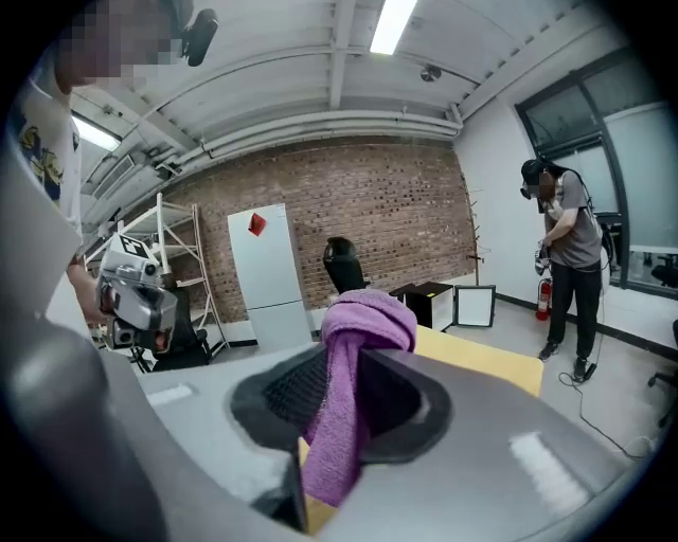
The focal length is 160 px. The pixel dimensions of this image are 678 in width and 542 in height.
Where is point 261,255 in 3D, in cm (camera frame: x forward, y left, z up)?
(118.9, 66.1, 10.5)

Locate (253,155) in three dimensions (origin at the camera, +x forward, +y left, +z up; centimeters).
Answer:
(159.8, 113.3, 143.0)

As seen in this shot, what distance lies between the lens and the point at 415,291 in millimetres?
1523

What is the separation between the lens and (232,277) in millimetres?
1752

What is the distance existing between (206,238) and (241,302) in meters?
0.94

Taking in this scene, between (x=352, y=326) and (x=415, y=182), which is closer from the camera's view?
(x=352, y=326)

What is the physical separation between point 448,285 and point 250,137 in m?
2.68

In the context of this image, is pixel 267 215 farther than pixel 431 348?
Yes

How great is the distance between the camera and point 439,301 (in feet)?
4.47

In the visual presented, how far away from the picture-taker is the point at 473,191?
1850 mm

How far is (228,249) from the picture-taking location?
5.589 feet

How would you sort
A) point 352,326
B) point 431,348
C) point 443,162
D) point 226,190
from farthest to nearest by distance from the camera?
point 443,162 > point 226,190 > point 431,348 > point 352,326

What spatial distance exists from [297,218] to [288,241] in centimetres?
66.2

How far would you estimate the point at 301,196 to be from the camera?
5.679 ft

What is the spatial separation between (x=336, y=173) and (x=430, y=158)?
4.563 feet

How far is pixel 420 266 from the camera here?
78.30 inches

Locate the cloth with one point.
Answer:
(349, 392)

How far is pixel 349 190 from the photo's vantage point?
5.854 feet
